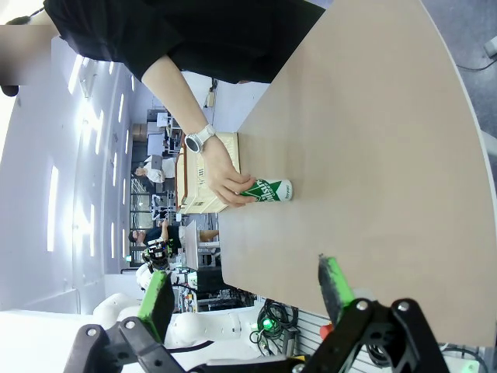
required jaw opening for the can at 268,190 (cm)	4.9
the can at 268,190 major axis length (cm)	10.7
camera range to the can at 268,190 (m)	0.641
